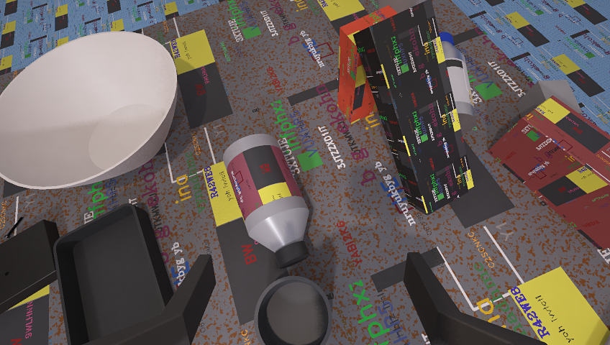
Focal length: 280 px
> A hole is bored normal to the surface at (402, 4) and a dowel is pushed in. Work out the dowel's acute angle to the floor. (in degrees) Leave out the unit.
8
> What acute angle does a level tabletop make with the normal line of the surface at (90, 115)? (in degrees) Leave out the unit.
38
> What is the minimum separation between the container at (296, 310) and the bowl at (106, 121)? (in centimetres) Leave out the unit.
17.4
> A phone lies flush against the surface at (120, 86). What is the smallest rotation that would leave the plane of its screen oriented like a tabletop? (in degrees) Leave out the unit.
53
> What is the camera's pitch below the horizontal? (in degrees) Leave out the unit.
65
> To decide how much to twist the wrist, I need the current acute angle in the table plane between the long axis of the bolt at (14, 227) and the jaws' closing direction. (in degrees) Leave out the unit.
69
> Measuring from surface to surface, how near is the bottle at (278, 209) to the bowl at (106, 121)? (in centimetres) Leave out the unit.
6.5
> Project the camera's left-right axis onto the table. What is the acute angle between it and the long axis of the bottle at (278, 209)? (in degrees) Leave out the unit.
67
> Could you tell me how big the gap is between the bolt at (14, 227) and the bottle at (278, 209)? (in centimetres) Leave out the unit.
25.3
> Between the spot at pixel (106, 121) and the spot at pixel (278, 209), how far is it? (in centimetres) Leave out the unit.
29.3
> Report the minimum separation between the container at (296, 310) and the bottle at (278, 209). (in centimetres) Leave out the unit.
0.9
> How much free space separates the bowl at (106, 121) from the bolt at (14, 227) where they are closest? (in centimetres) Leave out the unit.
7.5
